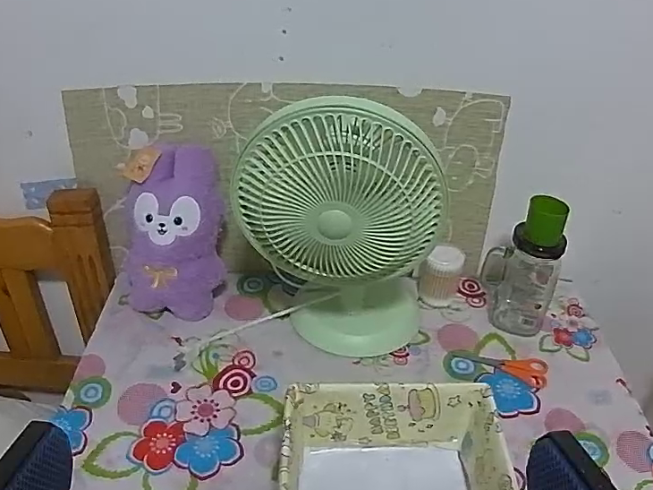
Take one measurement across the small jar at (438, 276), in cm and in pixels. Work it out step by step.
Real size ≈ 8.9 cm
Opposite edges: (431, 306), (447, 245)
Size in the image = √((447 - 431)² + (306 - 245)²) = 63 px
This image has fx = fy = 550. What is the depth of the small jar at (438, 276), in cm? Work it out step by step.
Distance from the camera = focal length · real size / size in the image = 550 · 8.9 / 63 = 77.7 cm
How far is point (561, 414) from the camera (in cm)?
59.1
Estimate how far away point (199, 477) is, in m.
0.53
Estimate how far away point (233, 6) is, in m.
0.61
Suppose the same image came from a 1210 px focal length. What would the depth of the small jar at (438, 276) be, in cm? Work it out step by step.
Distance from the camera = focal length · real size / size in the image = 1210 · 8.9 / 63 = 170.9 cm
